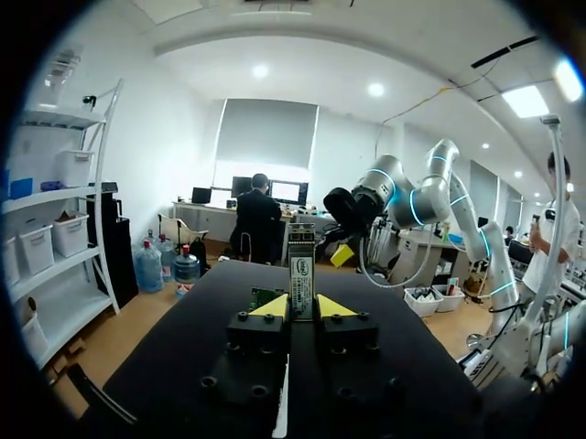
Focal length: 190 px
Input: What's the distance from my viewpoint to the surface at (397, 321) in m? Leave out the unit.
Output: 0.45
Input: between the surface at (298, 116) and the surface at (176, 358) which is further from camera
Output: surface at (298, 116)
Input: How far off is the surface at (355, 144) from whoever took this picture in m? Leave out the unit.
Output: 2.95
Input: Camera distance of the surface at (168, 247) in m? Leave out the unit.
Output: 1.64
